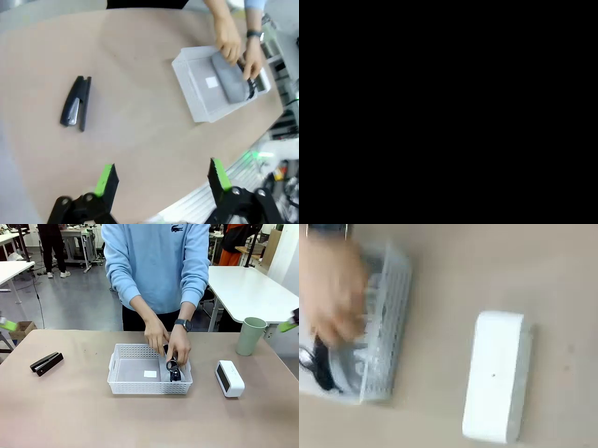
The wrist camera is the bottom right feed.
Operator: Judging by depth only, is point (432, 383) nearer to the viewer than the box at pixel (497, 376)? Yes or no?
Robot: No
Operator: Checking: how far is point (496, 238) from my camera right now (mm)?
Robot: Approximately 468 mm
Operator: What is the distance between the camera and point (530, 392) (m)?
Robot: Approximately 0.416 m
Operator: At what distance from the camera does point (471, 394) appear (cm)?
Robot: Approximately 37.2 cm
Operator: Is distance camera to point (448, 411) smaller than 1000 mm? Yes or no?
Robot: Yes
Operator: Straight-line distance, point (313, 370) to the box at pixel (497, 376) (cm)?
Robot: Approximately 22.2 cm
